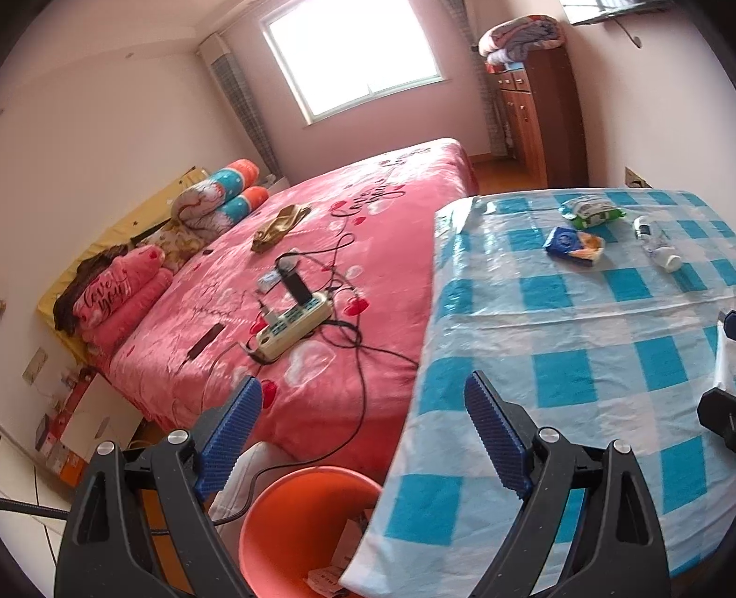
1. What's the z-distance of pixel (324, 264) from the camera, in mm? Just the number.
752
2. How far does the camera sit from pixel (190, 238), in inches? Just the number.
64.6
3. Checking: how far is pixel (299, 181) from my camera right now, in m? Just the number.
2.886
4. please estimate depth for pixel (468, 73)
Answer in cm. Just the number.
180.0
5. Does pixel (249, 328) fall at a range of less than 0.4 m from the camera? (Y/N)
N.
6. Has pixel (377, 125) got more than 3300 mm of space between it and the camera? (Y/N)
N.
